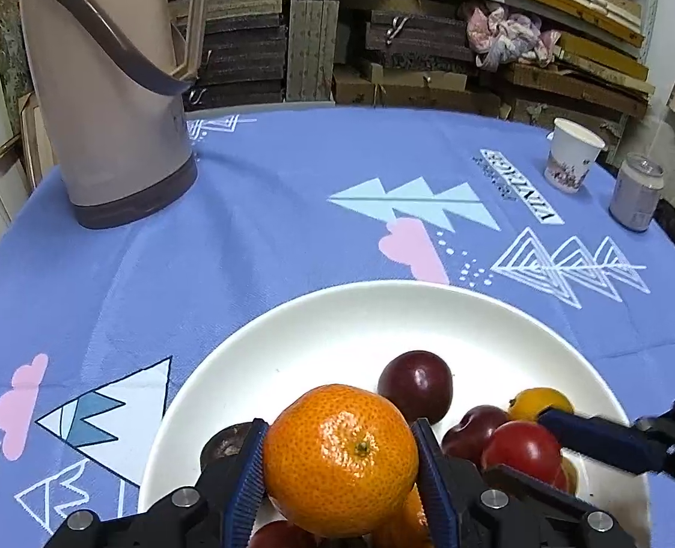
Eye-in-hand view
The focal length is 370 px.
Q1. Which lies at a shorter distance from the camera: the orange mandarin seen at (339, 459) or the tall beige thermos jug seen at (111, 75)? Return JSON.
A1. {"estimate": "orange mandarin"}

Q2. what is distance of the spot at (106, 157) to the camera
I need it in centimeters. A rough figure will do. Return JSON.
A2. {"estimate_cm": 29}

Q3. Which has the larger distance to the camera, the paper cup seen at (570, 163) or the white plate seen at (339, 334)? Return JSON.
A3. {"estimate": "paper cup"}

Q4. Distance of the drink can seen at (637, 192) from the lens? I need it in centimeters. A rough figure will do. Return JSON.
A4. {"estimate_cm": 34}

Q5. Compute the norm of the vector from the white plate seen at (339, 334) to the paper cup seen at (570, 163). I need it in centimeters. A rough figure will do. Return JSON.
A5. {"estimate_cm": 39}

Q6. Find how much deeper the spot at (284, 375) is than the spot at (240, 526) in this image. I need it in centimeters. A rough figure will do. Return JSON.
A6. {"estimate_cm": 13}

